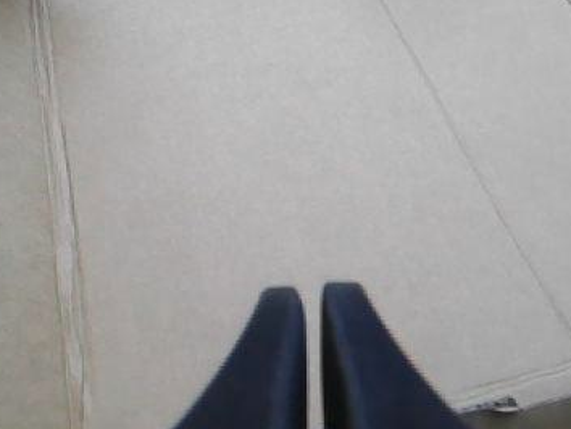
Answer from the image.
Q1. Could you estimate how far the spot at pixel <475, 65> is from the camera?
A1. 0.387 m

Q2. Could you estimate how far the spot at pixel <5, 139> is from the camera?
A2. 0.353 m

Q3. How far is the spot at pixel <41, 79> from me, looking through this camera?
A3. 0.381 m

